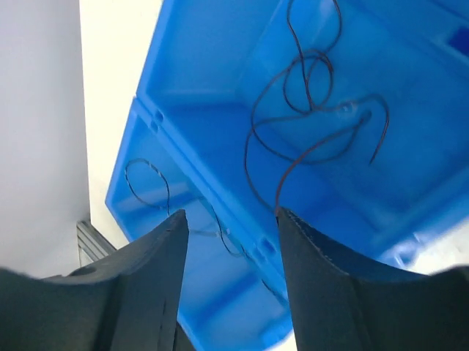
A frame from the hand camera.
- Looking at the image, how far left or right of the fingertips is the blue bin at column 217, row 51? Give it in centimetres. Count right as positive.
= -1.5
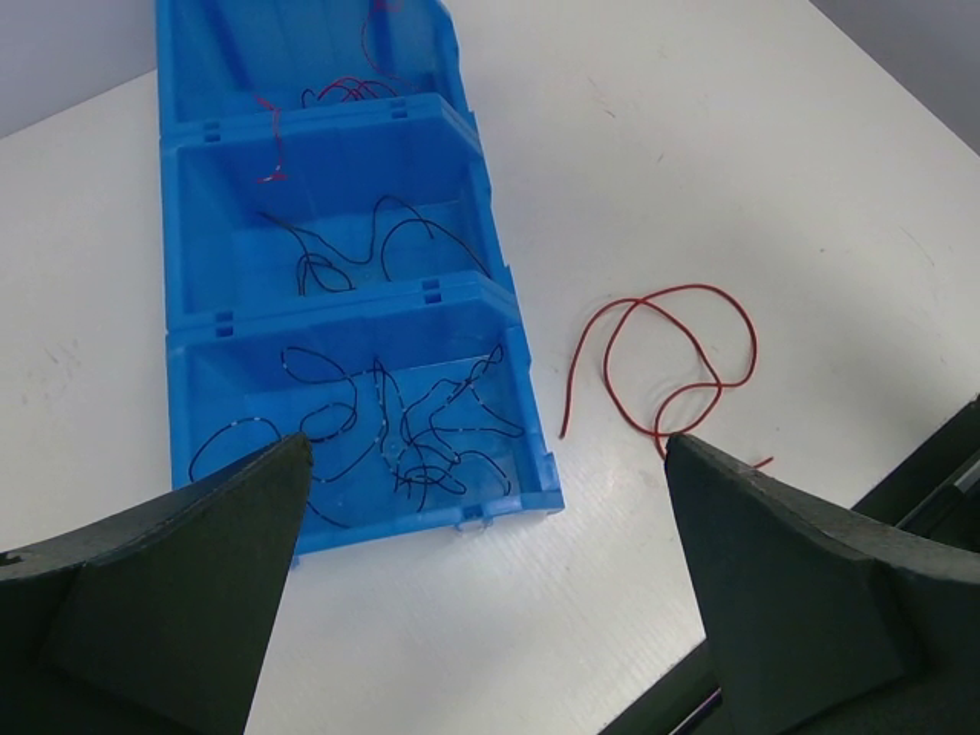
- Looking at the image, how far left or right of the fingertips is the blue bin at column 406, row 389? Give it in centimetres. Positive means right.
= -7.0
